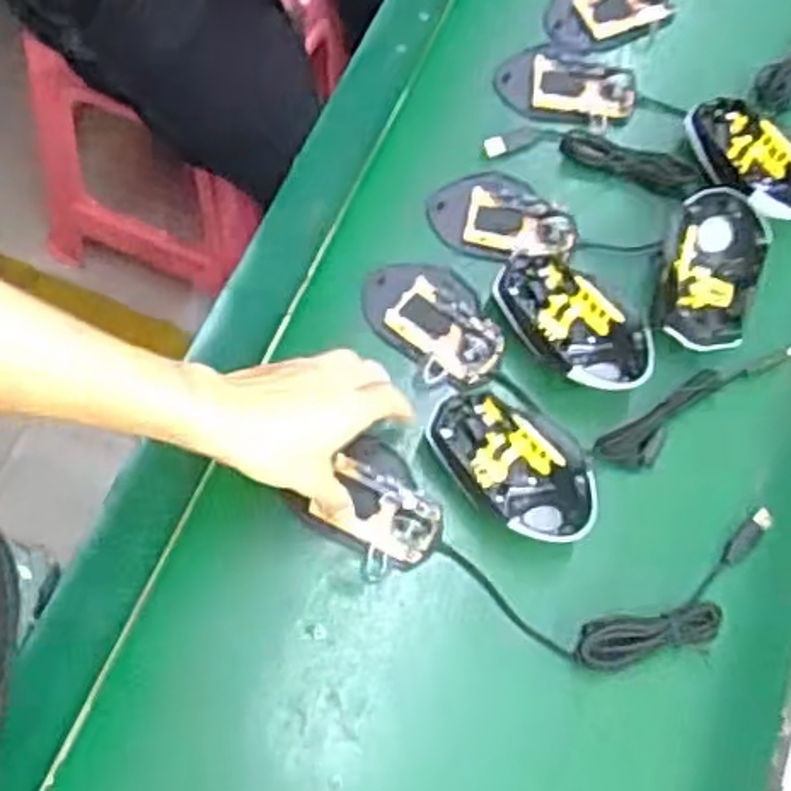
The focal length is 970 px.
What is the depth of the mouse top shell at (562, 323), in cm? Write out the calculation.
Edges: (503, 266), (646, 381)
True span ≈ 12.9 cm
Apparent span = √((646 − 503)² + (381 − 266)²) = 184 px
Depth = focal length × true span / apparent span = 970 × 12.9 / 184 = 68.0 cm
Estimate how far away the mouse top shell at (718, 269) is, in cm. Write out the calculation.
Edges: (733, 189), (686, 348)
True span ≈ 12.0 cm
Apparent span = √((733 − 686)² + (348 − 189)²) = 166 px
Depth = focal length × true span / apparent span = 970 × 12.0 / 166 = 70.1 cm
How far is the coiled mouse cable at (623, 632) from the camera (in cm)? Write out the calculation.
Edges: (436, 550), (771, 514)
True span ≈ 21.7 cm
Apparent span = √((771 − 436)² + (550 − 514)²) = 337 px
Depth = focal length × true span / apparent span = 970 × 21.7 / 337 = 62.5 cm
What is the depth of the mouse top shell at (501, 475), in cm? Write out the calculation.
Edges: (439, 401), (591, 529)
True span ≈ 13.1 cm
Apparent span = √((591 − 439)² + (529 − 401)²) = 199 px
Depth = focal length × true span / apparent span = 970 × 13.1 / 199 = 63.9 cm
